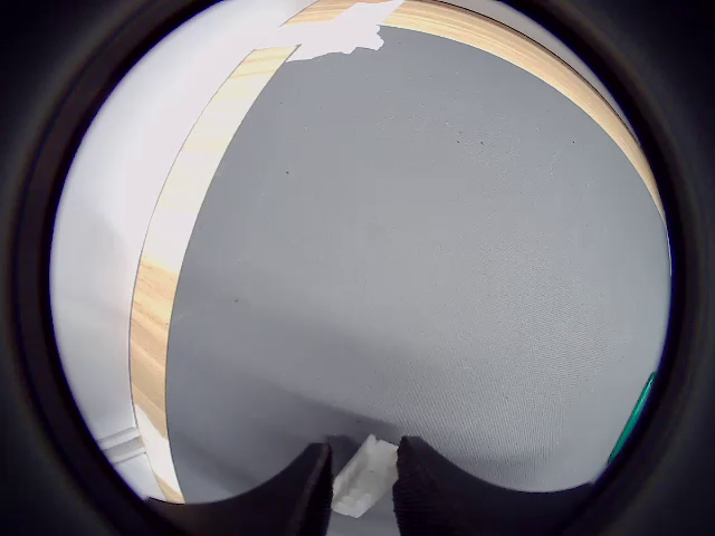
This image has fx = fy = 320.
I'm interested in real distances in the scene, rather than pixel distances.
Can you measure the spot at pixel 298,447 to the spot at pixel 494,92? From the spot at pixel 298,447 to the spot at pixel 494,92 it is 16.2 cm.
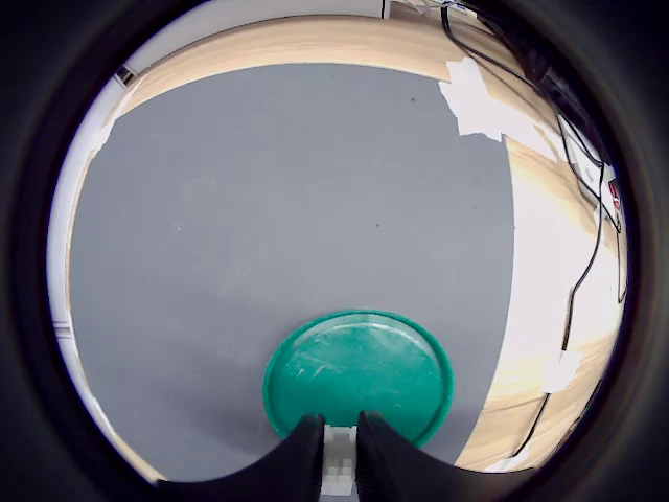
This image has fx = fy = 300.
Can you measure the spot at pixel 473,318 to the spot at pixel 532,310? From the spot at pixel 473,318 to the spot at pixel 532,310 it is 4.2 cm.
